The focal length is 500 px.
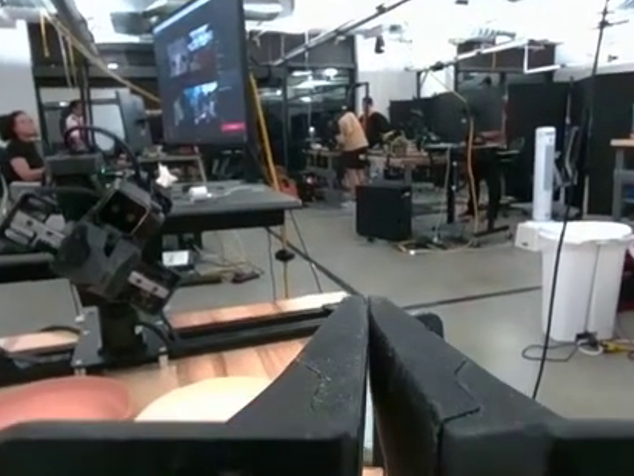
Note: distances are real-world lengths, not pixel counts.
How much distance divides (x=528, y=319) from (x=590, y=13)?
3.42 meters

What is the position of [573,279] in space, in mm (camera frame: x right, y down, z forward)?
(1254, 202, 2407)

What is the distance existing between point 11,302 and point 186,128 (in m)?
2.40

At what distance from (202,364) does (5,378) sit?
0.24 m

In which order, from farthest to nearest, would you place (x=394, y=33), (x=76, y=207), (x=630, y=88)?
(x=394, y=33) → (x=630, y=88) → (x=76, y=207)

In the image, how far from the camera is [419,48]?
4623 mm

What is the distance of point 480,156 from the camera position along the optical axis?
3998 mm

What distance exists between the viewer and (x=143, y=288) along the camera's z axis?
1.868 ft

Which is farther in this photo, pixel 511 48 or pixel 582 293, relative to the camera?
pixel 511 48

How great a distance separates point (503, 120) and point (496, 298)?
1.65 metres

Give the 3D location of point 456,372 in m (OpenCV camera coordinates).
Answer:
(0.020, 0.019, 0.070)

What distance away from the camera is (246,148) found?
117.0cm

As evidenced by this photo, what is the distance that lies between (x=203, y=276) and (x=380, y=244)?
1.57 metres

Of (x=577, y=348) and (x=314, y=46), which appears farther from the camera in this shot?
(x=314, y=46)

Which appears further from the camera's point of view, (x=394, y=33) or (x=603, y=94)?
(x=394, y=33)

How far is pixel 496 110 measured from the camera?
395.8 cm

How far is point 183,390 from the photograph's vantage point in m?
0.62

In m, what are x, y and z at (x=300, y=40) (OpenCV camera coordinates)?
(-0.151, -1.876, 4.702)

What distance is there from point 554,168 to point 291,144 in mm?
2391

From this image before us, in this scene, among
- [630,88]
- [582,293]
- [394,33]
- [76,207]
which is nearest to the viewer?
[76,207]

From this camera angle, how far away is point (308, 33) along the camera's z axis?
465.6 cm

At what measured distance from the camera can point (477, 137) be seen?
3.98 meters

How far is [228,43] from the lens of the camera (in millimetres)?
1119
